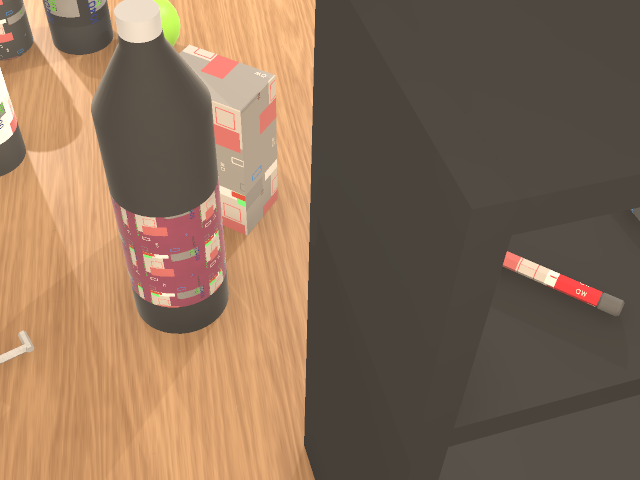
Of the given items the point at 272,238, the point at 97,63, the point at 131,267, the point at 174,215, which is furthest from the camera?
the point at 97,63

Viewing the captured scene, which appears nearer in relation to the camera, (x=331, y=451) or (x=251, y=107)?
(x=331, y=451)

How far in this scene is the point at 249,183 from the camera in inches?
31.08

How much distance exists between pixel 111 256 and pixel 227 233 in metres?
0.12

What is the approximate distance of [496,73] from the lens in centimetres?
29.4

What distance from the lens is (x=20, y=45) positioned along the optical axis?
3.313 feet

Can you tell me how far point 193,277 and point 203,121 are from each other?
6.21 inches

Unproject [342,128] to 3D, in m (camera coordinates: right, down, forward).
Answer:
(0.010, -0.050, 0.370)

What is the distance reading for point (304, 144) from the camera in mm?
930

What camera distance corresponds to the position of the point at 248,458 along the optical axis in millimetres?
673

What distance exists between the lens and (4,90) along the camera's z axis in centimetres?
83.9

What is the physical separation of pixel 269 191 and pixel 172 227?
0.21 m

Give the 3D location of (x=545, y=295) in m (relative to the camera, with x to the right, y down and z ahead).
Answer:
(0.112, 0.028, 0.409)

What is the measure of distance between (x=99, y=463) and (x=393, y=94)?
484mm

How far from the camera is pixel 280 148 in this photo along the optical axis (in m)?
0.92

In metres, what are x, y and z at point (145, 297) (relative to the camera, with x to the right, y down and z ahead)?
(-0.154, 0.051, 0.724)

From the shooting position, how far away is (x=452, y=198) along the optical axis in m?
0.26

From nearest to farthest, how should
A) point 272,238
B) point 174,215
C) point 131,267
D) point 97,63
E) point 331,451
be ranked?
point 331,451 → point 174,215 → point 131,267 → point 272,238 → point 97,63

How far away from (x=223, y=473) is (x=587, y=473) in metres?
0.29

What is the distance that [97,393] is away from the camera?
27.92 inches

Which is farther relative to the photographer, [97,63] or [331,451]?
[97,63]

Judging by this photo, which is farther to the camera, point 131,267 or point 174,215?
point 131,267

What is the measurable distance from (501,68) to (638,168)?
6.3 cm
